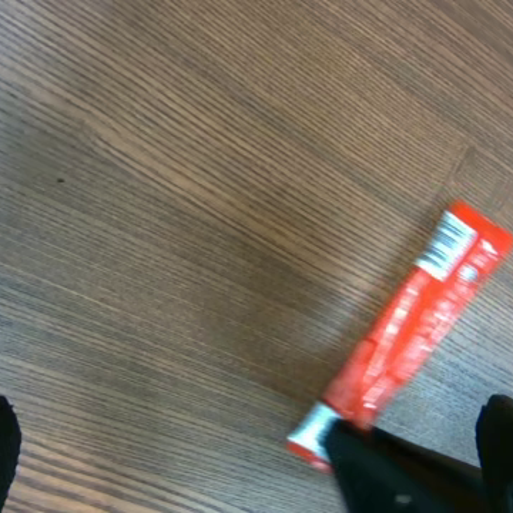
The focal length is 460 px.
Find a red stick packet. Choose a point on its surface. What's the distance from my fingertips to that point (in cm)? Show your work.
Where the fingertips would meet: pixel (246, 421), depth: about 9.5 cm
Red stick packet: pixel (472, 244), depth: about 24.3 cm
Ahead = object depth - fingertip depth = 24.3 - 9.5 = 14.8 cm
Right of the fingertips: about 11.7 cm
Down from the fingertips: about -4.0 cm
Straight-line distance = sqrt(ahead^2 + right^2 + down^2) = sqrt(14.8^2 + 11.7^2 + (-4.0)^2) = 19.3 cm
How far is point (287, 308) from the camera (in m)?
0.22
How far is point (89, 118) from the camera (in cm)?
18.7
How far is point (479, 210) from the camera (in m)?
0.25
